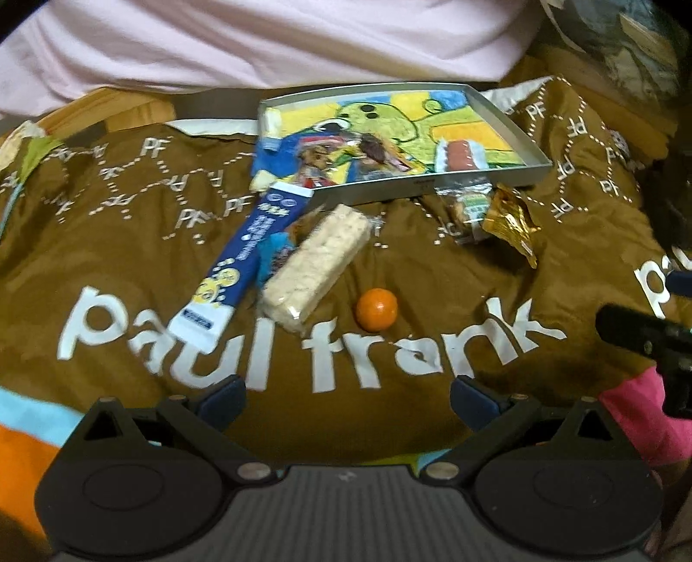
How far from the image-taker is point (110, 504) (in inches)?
1.51

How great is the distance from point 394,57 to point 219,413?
1.722ft

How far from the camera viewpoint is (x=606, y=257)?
270 millimetres

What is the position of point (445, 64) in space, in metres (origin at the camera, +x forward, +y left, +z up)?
(0.422, -0.165, 0.404)

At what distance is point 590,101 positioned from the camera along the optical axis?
38.2cm

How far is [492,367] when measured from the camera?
201 mm

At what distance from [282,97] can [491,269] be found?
0.399 meters

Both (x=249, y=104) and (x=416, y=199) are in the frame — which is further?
(x=249, y=104)

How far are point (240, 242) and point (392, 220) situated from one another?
15.6 centimetres

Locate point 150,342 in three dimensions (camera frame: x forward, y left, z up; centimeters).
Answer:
(19.9, 14.3, -3.1)

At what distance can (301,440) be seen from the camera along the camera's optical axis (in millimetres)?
163

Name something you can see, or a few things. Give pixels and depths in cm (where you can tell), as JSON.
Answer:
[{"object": "gold foil packet", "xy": [512, 227], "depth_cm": 26.4}, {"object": "pink cloth", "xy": [259, 38], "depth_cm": 32.9}, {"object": "grey metal tray", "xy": [432, 183], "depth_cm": 32.1}, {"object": "clear-wrapped cracker bar", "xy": [318, 265]}, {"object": "blue stick packet", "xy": [247, 255], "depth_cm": 25.2}, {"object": "green-label packet", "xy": [469, 205], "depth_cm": 30.1}]

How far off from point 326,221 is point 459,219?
0.438 feet

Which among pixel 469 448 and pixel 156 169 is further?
pixel 156 169

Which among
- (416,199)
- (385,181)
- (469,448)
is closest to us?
(469,448)

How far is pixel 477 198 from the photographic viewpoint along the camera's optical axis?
304 mm

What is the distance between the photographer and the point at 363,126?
16.52 inches

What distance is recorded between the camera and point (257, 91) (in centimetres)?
41.3
